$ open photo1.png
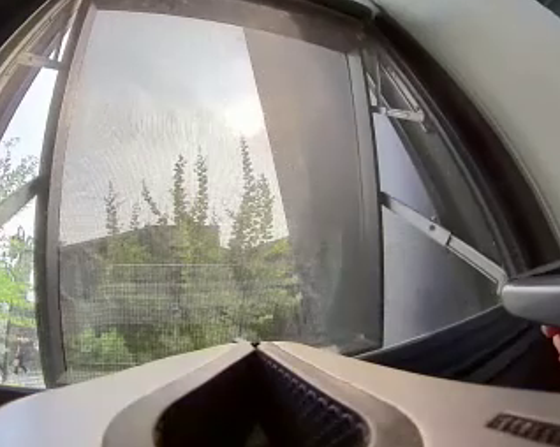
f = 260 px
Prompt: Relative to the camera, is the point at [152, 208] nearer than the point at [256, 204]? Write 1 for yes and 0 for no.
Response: 1

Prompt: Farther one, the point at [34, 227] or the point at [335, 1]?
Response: the point at [335, 1]

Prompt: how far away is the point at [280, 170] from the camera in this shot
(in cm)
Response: 55.5 cm

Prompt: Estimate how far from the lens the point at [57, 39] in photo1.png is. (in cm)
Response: 31.5 cm

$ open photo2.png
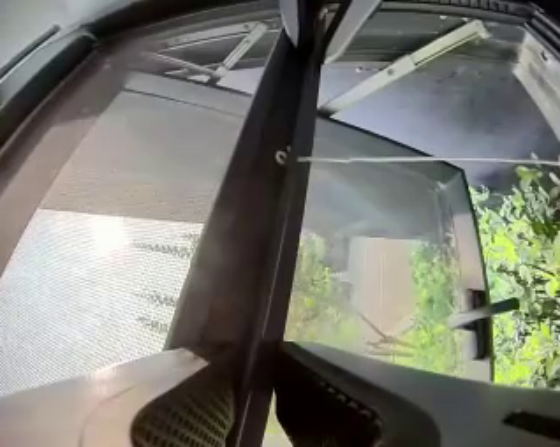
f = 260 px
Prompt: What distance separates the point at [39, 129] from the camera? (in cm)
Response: 30.8 cm

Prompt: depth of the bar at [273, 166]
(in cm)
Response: 13.5 cm

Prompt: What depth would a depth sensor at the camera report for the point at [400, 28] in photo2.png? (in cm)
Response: 33.5 cm

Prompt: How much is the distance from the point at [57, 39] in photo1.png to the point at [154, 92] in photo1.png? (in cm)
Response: 20.9 cm

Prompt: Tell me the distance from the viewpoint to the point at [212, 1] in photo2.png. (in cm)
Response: 33.5 cm

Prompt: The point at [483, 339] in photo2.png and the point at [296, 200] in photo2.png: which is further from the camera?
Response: the point at [483, 339] in photo2.png

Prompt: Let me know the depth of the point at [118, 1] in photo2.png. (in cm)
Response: 35.9 cm

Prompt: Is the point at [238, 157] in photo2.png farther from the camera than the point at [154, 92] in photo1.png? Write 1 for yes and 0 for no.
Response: 0

